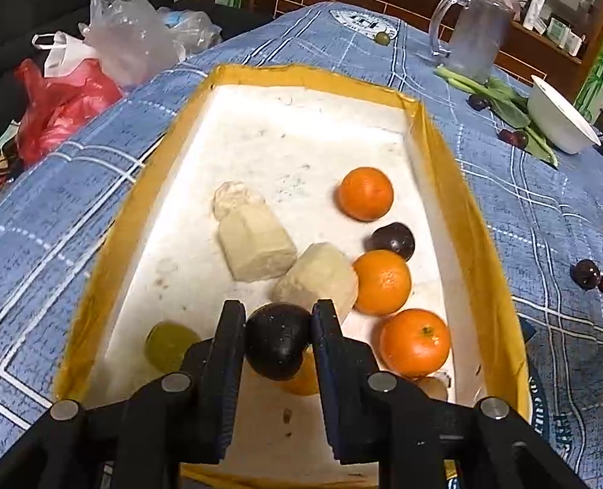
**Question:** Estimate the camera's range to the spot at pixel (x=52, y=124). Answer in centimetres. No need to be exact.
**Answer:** That's 50 centimetres.

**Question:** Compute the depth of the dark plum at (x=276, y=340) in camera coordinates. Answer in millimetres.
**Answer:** About 111 millimetres from the camera.

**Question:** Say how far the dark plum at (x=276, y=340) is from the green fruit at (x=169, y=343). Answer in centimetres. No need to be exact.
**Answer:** My estimate is 6 centimetres.

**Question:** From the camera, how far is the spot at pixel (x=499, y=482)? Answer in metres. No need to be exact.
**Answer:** About 0.05 metres from the camera.

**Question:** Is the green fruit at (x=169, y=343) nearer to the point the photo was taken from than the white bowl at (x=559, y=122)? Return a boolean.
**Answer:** True

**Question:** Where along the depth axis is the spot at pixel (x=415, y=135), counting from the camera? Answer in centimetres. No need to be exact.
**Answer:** The depth is 30 centimetres.

